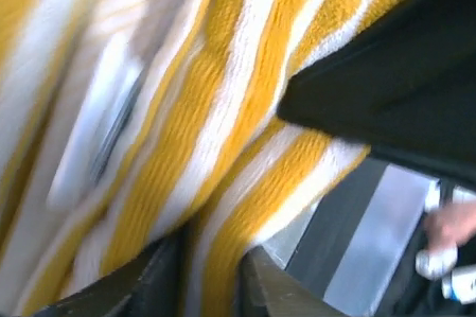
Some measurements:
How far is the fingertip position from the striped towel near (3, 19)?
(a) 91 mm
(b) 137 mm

a

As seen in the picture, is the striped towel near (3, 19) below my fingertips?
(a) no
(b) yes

a

